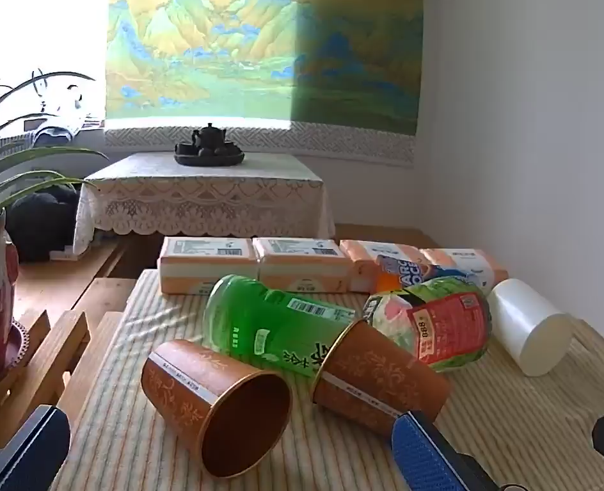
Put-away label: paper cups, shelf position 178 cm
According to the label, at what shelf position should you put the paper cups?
178 cm
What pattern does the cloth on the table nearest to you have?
It has thin stripes running along it.
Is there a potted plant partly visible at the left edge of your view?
Yes, there is.
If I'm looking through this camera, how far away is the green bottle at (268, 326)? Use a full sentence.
The distance between the lens and the green bottle at (268, 326) is 30.9 centimetres.
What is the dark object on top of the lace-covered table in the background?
A teapot on a tray
